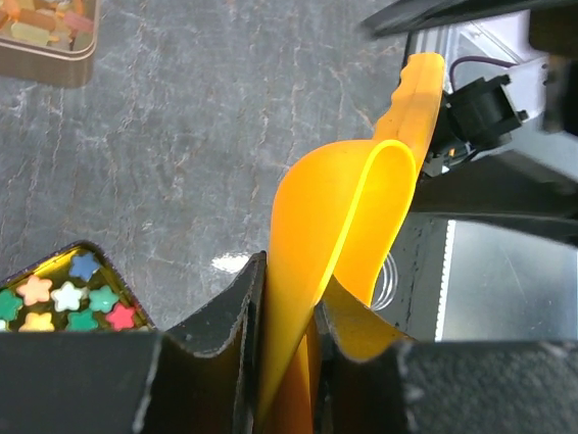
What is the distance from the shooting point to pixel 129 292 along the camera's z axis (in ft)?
1.113

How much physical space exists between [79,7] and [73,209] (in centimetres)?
19.8

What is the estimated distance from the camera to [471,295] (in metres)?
0.591

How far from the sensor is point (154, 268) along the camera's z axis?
1.259ft

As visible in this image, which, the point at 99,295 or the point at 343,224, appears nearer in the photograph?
the point at 343,224

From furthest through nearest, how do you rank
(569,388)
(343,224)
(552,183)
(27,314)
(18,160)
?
1. (18,160)
2. (27,314)
3. (552,183)
4. (343,224)
5. (569,388)

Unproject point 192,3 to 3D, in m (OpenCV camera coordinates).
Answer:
(-0.112, -0.248, 0.458)

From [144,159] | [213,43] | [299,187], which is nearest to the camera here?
[299,187]

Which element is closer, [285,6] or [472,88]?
[472,88]

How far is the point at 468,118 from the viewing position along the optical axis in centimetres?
50.0

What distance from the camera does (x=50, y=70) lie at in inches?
13.63

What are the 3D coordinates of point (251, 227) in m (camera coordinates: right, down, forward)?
(-0.041, 0.011, 0.442)

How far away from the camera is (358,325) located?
0.082 metres

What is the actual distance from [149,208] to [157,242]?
3.4 cm

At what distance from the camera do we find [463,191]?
7.71 inches

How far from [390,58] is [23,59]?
0.483 meters

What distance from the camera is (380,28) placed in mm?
150

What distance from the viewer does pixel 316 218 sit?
0.388ft

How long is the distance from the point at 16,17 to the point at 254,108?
240 mm

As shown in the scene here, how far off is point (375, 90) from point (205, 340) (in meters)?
0.564

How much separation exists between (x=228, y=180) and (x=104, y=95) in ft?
0.485

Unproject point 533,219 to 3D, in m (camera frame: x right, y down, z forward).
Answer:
(0.106, 0.001, 0.172)

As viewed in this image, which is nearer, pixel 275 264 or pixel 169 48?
pixel 275 264
